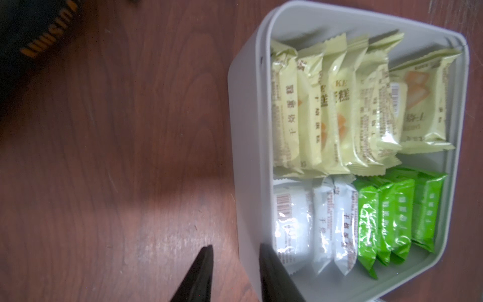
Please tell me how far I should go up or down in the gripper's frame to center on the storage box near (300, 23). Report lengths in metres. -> 0.107 up
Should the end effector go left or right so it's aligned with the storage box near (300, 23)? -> right
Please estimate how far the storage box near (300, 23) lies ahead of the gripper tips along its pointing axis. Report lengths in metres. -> 0.057
